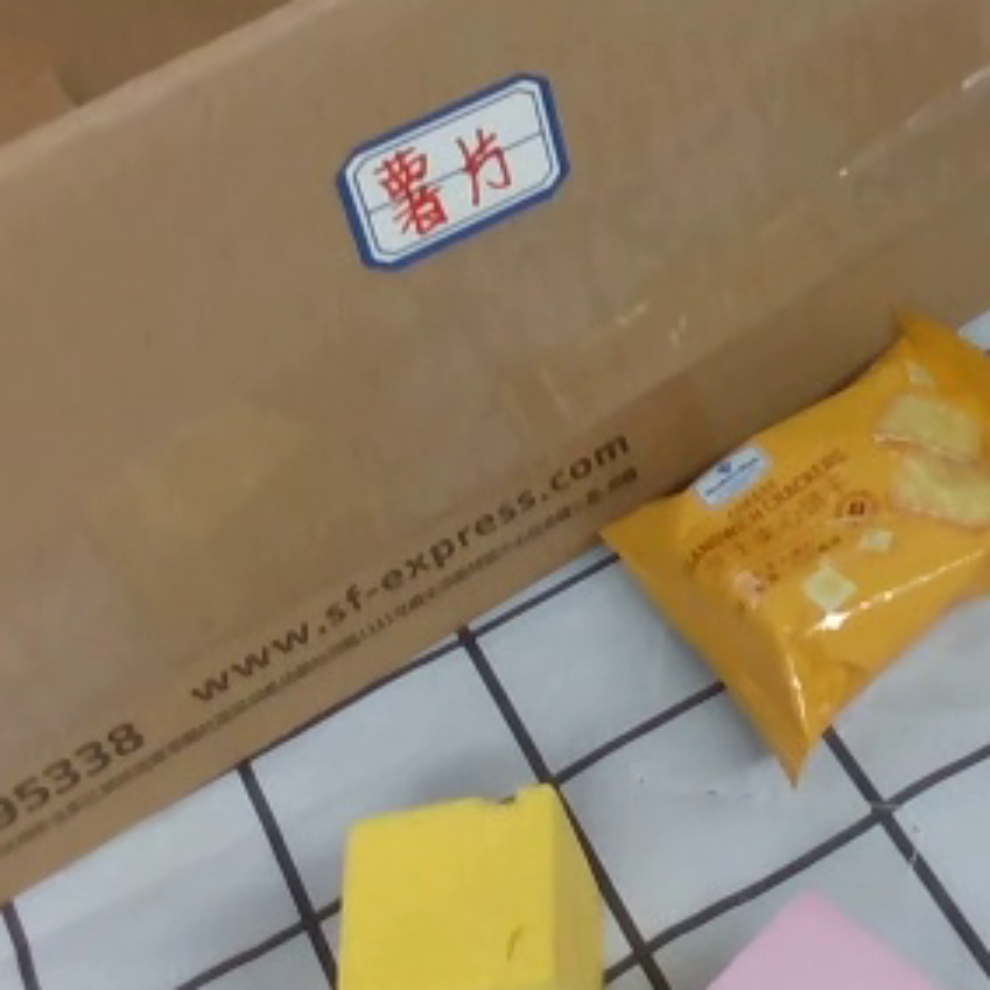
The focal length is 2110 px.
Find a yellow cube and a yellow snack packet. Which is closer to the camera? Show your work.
Yellow cube: pixel (470, 897), depth ≈ 33.1 cm
Yellow snack packet: pixel (928, 484), depth ≈ 38.5 cm
Compare the depths: 33.1 < 38.5
Closer: yellow cube
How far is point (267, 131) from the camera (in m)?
0.313
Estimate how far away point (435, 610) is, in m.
0.403
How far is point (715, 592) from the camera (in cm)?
37.9
